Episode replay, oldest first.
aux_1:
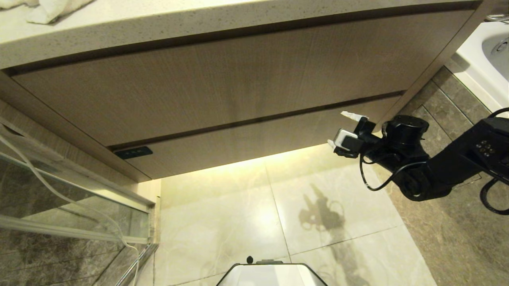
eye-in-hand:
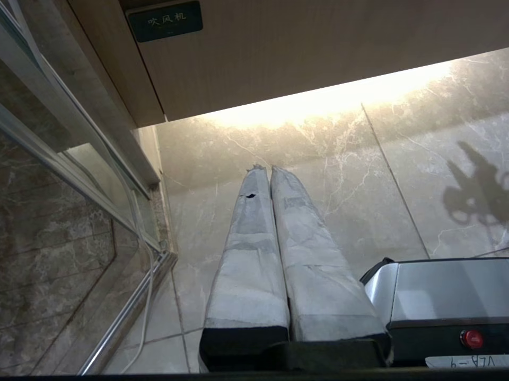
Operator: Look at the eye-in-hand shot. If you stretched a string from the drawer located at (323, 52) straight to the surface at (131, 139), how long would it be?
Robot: Roughly 37.3 cm
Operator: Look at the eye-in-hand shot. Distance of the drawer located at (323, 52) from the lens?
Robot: Roughly 60.7 cm
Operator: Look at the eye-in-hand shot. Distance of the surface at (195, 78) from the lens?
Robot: Roughly 57.9 cm
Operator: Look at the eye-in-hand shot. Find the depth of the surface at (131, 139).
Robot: Roughly 60.6 cm
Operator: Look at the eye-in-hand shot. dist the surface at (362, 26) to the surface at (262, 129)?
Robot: Roughly 38.0 cm
